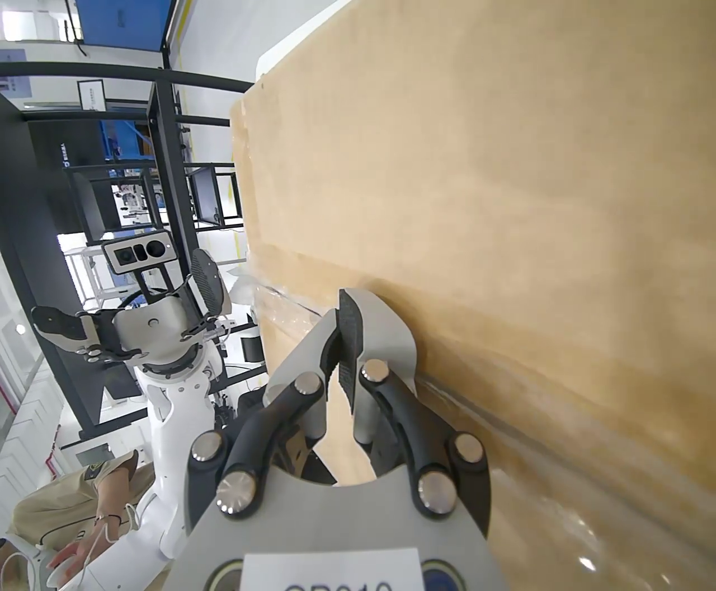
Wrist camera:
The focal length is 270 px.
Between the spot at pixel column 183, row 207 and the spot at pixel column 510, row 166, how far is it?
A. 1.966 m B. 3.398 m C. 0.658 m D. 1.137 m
C.
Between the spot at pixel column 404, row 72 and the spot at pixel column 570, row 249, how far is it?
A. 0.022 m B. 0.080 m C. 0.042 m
B.
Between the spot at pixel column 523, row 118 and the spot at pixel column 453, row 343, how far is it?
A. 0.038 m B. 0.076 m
B.
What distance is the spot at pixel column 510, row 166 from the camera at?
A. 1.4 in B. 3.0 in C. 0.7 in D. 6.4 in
B.
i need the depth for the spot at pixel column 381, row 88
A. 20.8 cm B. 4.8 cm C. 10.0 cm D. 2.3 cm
C.
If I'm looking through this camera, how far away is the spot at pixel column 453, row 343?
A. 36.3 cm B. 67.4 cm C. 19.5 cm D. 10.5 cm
D.
